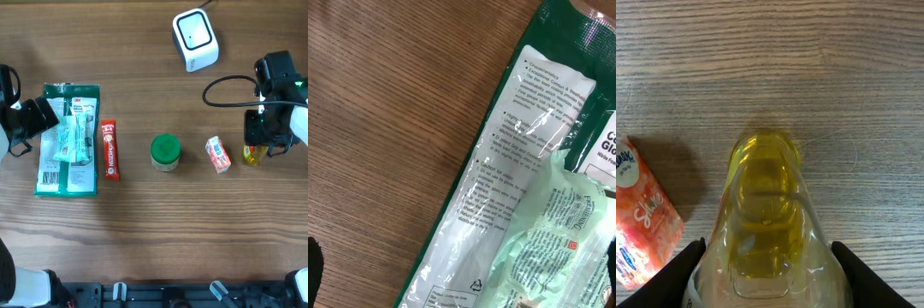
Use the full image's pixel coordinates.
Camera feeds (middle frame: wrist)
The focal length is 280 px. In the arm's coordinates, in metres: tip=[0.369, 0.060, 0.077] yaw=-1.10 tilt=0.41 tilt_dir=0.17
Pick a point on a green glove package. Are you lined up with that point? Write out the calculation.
Green glove package: at (568, 197)
Spot straight below the gripper: (448, 197)
Error right in the picture ≈ 0.063 m
Error up in the picture ≈ 0.007 m
Picture right, in the arm's axes = (cos(yaw), sin(yaw)) = (cos(-1.10), sin(-1.10)) = (0.454, -0.891)
Picture up, in the arm's axes = (-sin(yaw), cos(yaw)) = (0.891, 0.454)
Move = error right * picture right + error up * picture up = 0.063 * (0.454, -0.891) + 0.007 * (0.891, 0.454) = (0.035, -0.053) m
Target = tip + move = (0.369, 0.060) + (0.035, -0.053) = (0.404, 0.007) m
Length of the move = sqrt(0.035^2 + (-0.053)^2) = 0.064 m
Lined up (within 0.02 m)? 0.064 >= 0.02, so no
